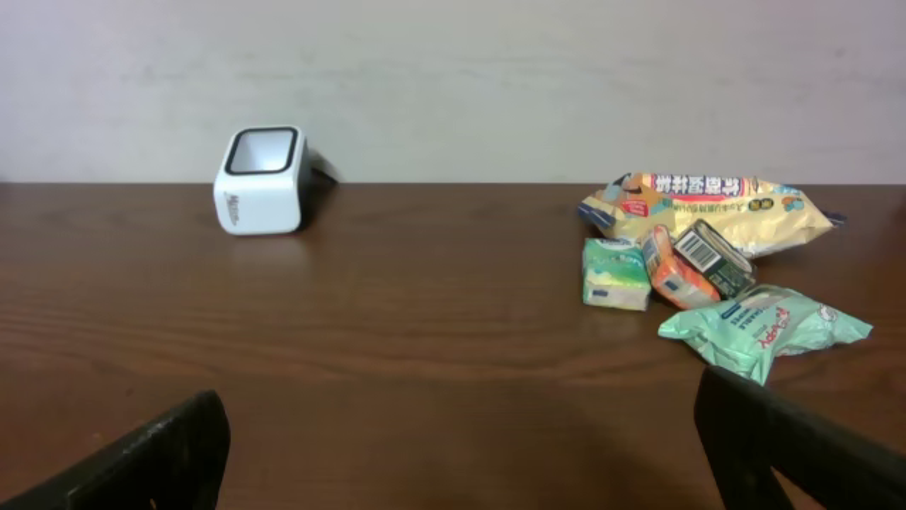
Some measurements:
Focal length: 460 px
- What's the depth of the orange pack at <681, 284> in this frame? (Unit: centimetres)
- 36.6cm
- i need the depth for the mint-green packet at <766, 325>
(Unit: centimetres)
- 31.4cm
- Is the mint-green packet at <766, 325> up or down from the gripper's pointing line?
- down
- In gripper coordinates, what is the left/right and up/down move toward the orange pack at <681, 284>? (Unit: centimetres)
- 18.5cm to the right, 10.3cm down
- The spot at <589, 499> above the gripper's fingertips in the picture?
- no
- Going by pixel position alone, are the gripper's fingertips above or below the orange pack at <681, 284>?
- below
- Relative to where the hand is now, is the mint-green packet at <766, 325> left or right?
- right
